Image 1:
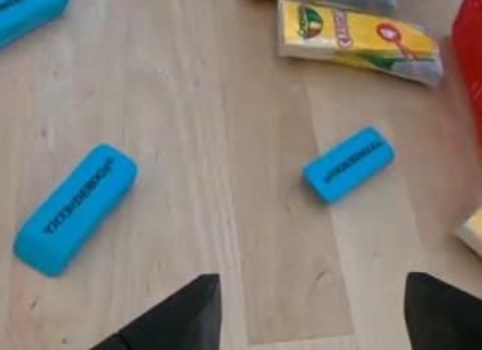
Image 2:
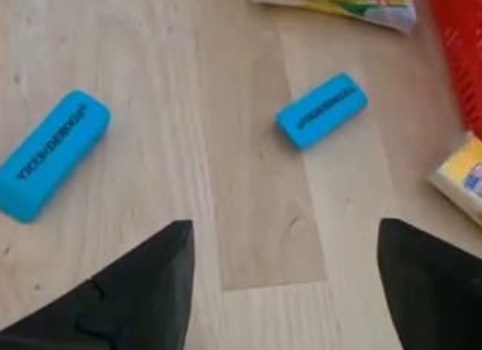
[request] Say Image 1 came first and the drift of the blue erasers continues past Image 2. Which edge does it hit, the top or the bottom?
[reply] the top
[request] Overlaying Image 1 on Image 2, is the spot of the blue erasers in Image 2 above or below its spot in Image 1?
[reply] above
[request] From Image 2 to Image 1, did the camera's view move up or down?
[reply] up
